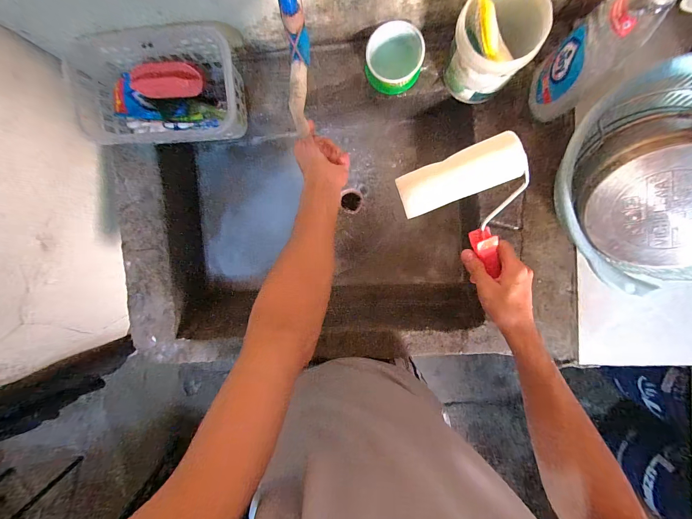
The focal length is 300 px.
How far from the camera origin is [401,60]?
529 millimetres

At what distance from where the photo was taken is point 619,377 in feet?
3.618

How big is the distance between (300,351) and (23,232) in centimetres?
69.4

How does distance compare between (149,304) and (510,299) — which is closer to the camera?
(510,299)

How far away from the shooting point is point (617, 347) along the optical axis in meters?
0.524

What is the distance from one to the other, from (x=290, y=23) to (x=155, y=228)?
0.478 m

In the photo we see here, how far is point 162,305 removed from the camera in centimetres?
61.0

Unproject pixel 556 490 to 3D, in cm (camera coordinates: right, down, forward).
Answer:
(23.7, 25.9, 33.4)

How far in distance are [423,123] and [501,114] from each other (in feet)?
0.500

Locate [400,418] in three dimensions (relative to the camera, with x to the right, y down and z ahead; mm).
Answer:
(65, 189, 352)

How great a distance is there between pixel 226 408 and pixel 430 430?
226 millimetres

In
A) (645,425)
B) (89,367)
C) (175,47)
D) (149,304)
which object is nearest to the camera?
(175,47)

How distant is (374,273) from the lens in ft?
2.270

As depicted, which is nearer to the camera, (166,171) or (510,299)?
(510,299)

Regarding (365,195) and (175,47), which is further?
(365,195)

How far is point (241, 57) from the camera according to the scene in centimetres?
54.7

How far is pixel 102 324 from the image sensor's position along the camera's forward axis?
0.885 meters

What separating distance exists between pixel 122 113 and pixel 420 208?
1.969ft

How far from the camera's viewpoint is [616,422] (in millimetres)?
1121

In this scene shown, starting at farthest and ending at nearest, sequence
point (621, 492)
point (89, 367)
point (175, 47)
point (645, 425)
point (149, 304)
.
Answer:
1. point (645, 425)
2. point (89, 367)
3. point (149, 304)
4. point (175, 47)
5. point (621, 492)

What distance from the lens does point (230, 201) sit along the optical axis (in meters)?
0.747

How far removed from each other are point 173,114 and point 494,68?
565 mm

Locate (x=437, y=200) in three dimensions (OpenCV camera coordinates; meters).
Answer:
(0.104, -0.067, 0.338)
